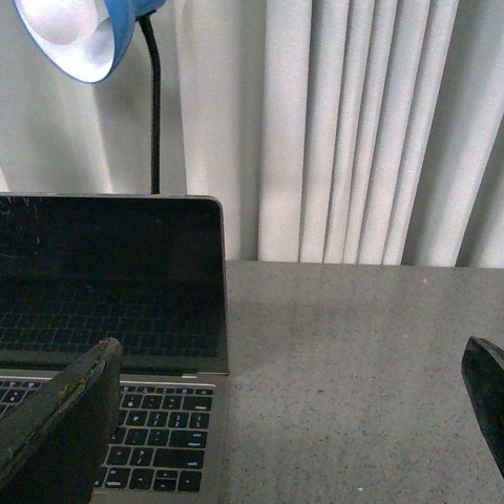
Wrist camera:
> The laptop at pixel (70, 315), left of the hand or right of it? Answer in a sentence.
With the gripper as reference, the laptop at pixel (70, 315) sits to the left.
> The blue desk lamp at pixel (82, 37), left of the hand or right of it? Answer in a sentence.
With the gripper as reference, the blue desk lamp at pixel (82, 37) sits to the left.
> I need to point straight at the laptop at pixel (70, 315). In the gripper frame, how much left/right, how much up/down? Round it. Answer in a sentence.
In the gripper frame, pointing the fingers straight at the laptop at pixel (70, 315) calls for a shift of 17cm to the left and 16cm down.
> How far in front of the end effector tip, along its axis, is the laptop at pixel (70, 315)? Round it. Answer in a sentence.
The fingertips would draw even with the laptop at pixel (70, 315) after a forward move of 22cm.
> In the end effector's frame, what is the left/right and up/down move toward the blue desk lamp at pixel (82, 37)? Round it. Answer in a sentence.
In the gripper frame, pointing the fingers straight at the blue desk lamp at pixel (82, 37) calls for a shift of 15cm to the left and 6cm up.
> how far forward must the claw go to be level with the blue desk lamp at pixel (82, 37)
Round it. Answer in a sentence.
Only counting the approach direction, the blue desk lamp at pixel (82, 37) is forward of the fingertip plane by 32cm.
